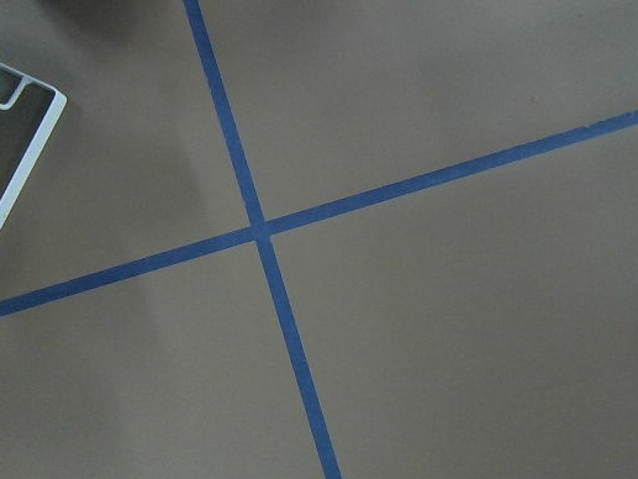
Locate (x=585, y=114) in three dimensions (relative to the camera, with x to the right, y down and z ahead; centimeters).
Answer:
(18.3, -8.6, 39.0)

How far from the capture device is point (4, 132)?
37.5 centimetres

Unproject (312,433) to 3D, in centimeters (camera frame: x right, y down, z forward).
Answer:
(-0.4, 12.4, 36.7)

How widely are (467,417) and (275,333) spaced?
134 millimetres

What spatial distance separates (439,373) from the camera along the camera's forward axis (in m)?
0.371

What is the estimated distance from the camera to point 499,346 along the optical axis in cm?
37.3

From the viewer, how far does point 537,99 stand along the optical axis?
390 millimetres

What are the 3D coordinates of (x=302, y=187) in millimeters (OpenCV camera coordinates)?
(-11, -35, 382)

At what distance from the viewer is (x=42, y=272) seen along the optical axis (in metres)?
0.375

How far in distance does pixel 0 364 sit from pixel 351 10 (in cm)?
32.9

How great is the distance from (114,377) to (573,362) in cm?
29.6

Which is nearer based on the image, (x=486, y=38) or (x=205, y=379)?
(x=205, y=379)

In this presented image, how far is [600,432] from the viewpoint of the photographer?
36.8 centimetres

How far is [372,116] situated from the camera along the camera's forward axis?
0.388m

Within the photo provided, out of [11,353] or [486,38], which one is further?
[486,38]

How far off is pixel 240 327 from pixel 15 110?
0.669 feet

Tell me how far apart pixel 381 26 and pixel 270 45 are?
0.078m

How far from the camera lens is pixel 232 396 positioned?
0.369 m

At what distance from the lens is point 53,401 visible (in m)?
0.367

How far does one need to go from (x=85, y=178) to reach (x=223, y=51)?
0.126 m

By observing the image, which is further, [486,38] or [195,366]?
[486,38]
